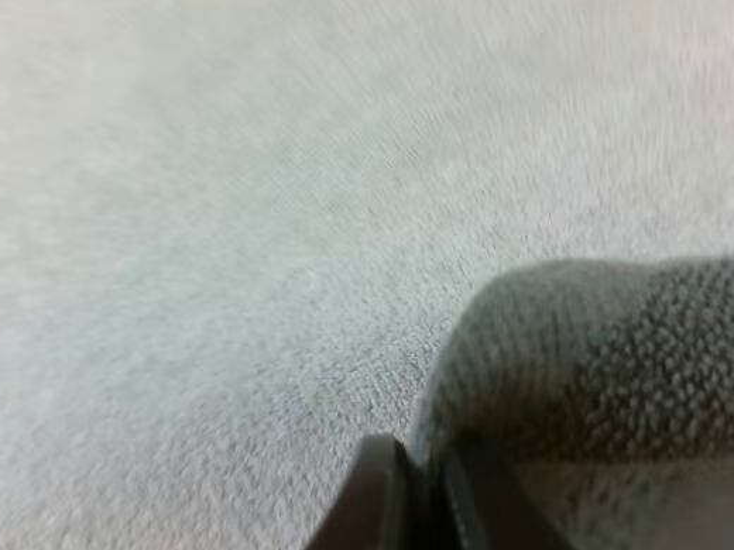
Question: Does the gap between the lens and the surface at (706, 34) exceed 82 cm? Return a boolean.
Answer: false

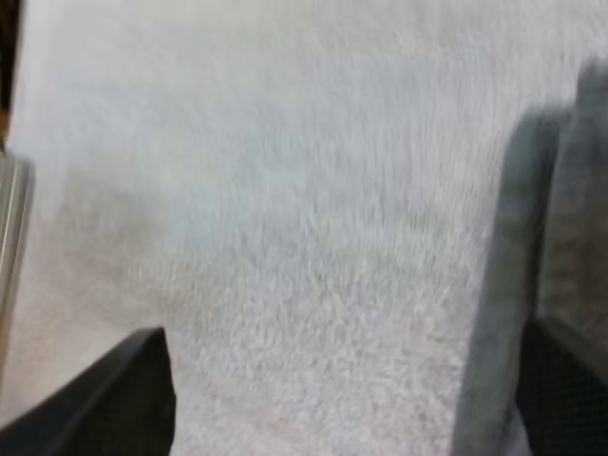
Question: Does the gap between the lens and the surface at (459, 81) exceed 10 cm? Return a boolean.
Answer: true

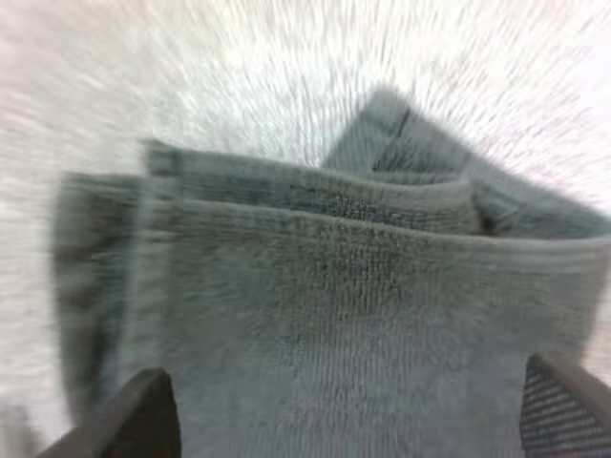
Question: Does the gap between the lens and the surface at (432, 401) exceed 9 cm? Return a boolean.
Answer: true

